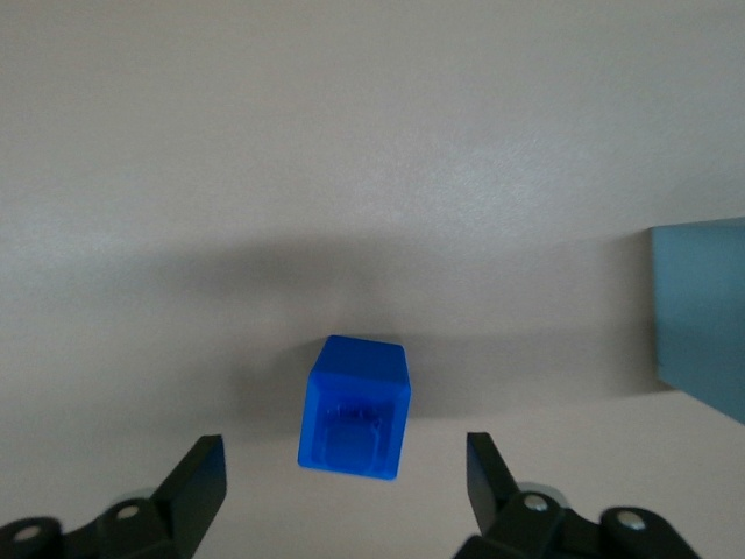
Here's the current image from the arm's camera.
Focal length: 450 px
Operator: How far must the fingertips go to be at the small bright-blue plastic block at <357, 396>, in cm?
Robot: 4.4 centimetres
